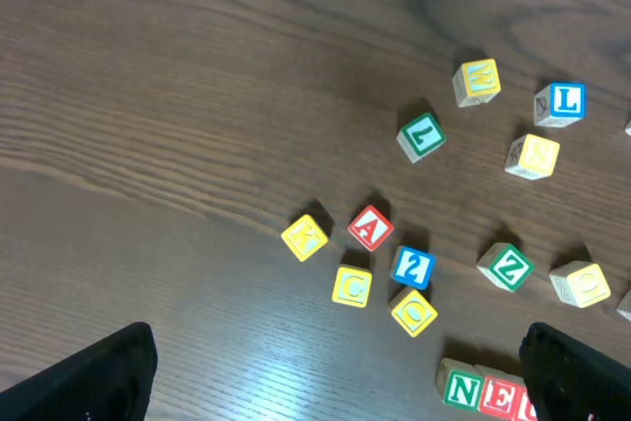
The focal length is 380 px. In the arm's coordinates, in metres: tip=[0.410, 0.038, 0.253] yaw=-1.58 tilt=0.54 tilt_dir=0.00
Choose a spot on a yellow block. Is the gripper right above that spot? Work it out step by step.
Yellow block: pixel (351, 292)
Where the gripper would land: (334, 271)
Gap right in the image ≈ 0.014 m
Gap up in the image ≈ -0.016 m
Image right, in the arm's axes = (cos(yaw), sin(yaw)) = (cos(-1.58), sin(-1.58)) = (-0.009, -1.000)
Image up, in the arm's axes = (-sin(yaw), cos(yaw)) = (1.000, -0.009)
Move = gap right · image right + gap up · image up = 0.014 · (-0.009, -1.000) + (-0.016) · (1.000, -0.009) = (-0.016, -0.014) m
New position = tip + move = (0.410, 0.038) + (-0.016, -0.014) = (0.394, 0.024) m
Length of the move = √((-0.016)² + (-0.014)²) = 0.021 m
Lined up (within 0.02 m)? 0.021 ≥ 0.02, so no
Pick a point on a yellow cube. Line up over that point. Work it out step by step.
Yellow cube: pixel (304, 237)
Where the gripper would land: (334, 271)
Gap right in the image ≈ -0.026 m
Gap up in the image ≈ 0.031 m
Image right, in the arm's axes = (cos(yaw), sin(yaw)) = (cos(-1.58), sin(-1.58)) = (-0.009, -1.000)
Image up, in the arm's axes = (-sin(yaw), cos(yaw)) = (1.000, -0.009)
Move = gap right · image right + gap up · image up = -0.026 · (-0.009, -1.000) + 0.031 · (1.000, -0.009) = (0.031, 0.026) m
New position = tip + move = (0.410, 0.038) + (0.031, 0.026) = (0.441, 0.064) m
Length of the move = √(0.031² + 0.026²) = 0.040 m
Lined up already (within 0.02 m)? 0.040 ≥ 0.02, so no
